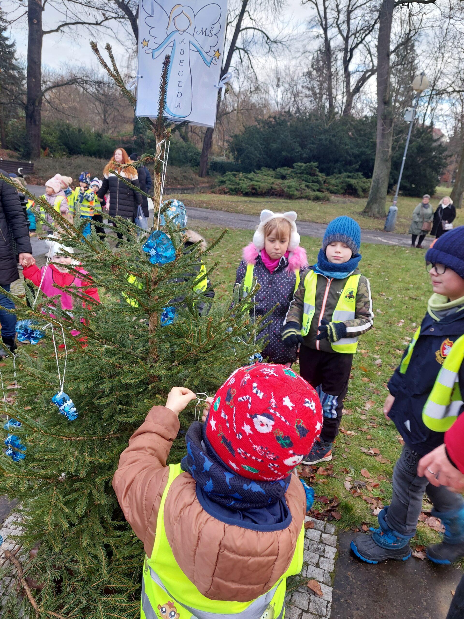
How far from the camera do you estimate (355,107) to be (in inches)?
1420

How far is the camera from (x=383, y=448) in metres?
3.85

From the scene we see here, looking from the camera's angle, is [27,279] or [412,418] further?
[412,418]

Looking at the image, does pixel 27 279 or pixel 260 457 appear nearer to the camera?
pixel 260 457

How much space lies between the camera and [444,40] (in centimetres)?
1795

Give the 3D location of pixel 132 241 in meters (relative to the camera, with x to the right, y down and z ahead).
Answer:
(-0.48, -0.33, 1.86)

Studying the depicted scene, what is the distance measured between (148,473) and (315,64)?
34961 millimetres

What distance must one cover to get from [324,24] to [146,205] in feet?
88.3

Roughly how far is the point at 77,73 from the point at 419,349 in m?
40.2

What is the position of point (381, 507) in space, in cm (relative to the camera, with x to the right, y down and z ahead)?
(119, 158, 312)

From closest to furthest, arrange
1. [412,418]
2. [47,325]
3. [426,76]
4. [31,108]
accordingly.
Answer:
[47,325], [412,418], [426,76], [31,108]

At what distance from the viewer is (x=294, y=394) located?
1129 millimetres

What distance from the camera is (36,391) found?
6.24 feet

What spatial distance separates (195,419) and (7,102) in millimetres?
30222

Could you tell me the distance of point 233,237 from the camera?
12.4m

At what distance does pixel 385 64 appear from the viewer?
53.4ft

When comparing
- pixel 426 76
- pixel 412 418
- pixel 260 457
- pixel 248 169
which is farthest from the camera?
pixel 248 169

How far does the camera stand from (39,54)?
2111 centimetres

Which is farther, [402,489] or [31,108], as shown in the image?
[31,108]

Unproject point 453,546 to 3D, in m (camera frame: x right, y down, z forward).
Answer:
(1.41, 1.51, 2.49)

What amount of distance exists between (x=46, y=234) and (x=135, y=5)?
26258mm

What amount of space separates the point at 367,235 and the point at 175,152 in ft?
62.9

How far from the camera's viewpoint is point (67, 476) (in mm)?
1881
